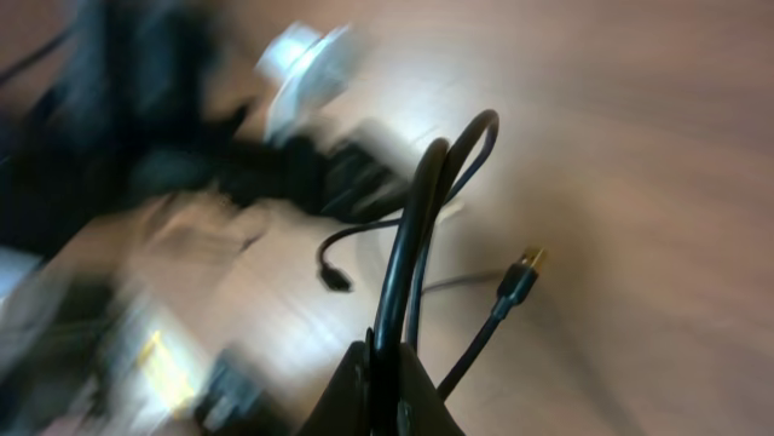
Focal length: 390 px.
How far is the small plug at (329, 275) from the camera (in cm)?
55.1
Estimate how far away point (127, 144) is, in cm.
21.7
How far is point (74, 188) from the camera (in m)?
0.194
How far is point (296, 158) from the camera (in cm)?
25.4
